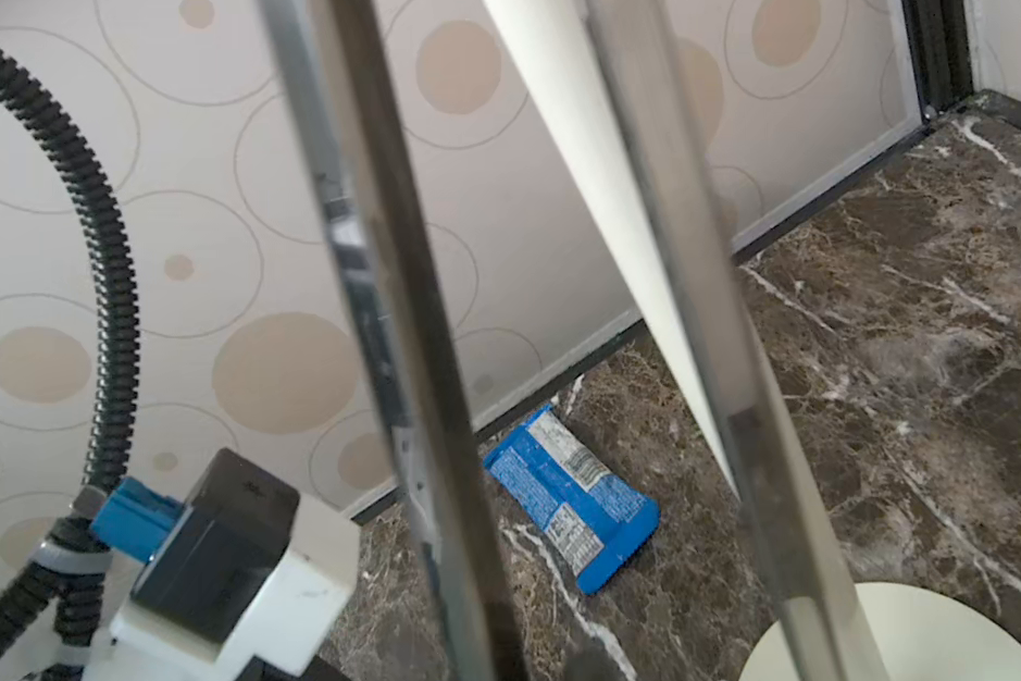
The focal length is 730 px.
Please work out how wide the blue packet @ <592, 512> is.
0.055 metres
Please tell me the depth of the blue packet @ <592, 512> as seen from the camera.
0.443 metres
